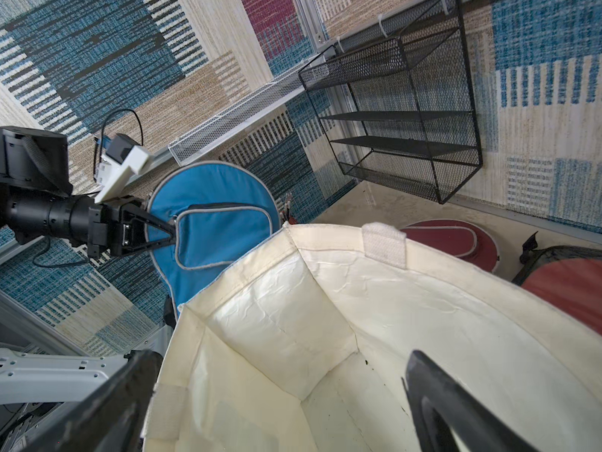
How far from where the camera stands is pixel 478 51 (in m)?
0.453

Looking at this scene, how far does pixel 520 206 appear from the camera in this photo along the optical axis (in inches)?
21.53

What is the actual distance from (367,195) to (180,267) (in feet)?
2.025

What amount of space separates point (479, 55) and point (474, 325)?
0.454 meters

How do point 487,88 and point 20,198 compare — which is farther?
point 487,88

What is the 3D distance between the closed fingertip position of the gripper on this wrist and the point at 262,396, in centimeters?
29.5

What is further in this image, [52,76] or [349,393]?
[52,76]

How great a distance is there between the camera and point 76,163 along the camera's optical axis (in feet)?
1.831

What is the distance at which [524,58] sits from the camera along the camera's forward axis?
0.410 meters

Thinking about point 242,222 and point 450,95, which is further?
point 450,95

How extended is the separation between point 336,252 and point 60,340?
841mm

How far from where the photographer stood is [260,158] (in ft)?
2.513

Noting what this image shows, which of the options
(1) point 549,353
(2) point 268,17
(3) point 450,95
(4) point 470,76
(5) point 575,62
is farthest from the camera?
(2) point 268,17

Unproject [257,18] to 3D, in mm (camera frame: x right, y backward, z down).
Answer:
(-116, -645, -501)

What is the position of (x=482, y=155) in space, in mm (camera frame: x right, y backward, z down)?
(372, -553, -136)

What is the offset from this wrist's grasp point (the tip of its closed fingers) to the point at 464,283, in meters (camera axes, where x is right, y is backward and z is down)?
(0.125, -0.100, -0.011)

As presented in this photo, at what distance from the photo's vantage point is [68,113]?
1.723 ft

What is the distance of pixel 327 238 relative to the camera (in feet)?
0.852

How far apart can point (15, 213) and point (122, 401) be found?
1.226ft

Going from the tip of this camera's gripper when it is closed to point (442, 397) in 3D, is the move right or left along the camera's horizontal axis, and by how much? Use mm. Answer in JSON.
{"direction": "right", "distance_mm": 48}

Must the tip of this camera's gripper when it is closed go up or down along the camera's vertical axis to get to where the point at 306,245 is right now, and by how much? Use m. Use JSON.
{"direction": "up", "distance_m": 0.030}

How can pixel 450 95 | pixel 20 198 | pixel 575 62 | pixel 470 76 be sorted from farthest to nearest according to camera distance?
1. pixel 450 95
2. pixel 470 76
3. pixel 575 62
4. pixel 20 198

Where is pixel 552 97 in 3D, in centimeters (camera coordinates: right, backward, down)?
(37.9, -41.4, -18.2)

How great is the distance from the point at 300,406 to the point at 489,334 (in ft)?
1.089

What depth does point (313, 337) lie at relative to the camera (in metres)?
0.368

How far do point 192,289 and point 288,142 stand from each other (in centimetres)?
54.4

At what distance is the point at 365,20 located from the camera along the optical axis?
0.568m
